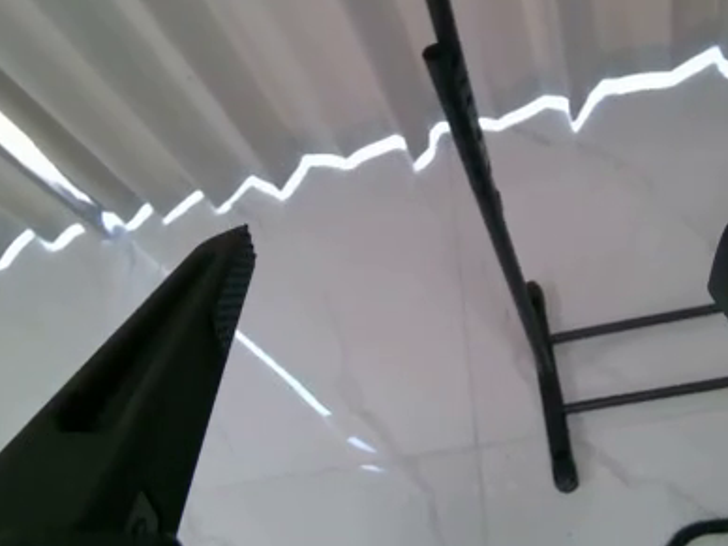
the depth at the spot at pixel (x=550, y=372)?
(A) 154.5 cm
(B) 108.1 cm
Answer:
B
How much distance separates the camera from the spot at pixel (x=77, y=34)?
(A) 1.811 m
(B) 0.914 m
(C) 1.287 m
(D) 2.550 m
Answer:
C
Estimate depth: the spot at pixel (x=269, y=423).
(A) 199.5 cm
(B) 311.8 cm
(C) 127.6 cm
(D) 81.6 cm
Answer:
C
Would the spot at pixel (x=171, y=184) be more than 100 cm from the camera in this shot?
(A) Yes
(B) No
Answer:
A
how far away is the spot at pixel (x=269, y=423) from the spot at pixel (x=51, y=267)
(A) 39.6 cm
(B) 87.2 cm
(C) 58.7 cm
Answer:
B
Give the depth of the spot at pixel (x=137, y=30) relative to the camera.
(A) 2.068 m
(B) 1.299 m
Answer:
B
